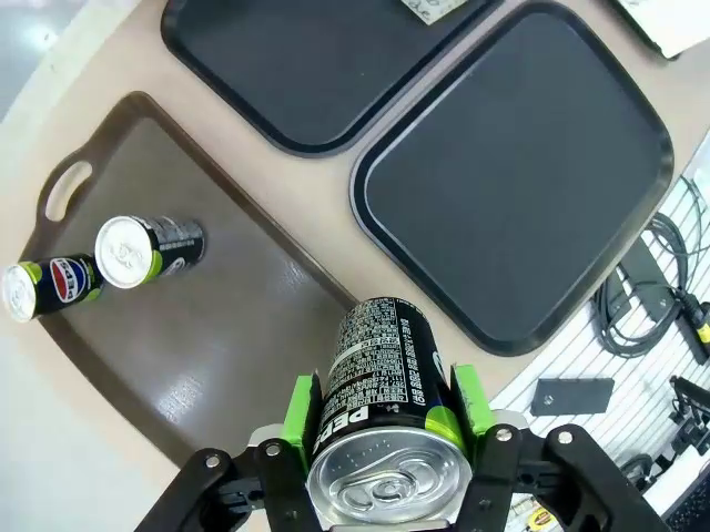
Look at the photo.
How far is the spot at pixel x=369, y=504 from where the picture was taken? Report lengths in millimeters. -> 126mm from the camera.
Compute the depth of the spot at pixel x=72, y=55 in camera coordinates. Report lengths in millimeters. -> The camera is 345mm from the spot at pixel x=72, y=55.
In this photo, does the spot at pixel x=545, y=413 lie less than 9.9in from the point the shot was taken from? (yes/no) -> no
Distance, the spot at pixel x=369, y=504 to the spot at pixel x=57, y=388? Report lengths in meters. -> I'd say 0.495m.
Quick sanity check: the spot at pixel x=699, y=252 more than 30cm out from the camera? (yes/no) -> yes
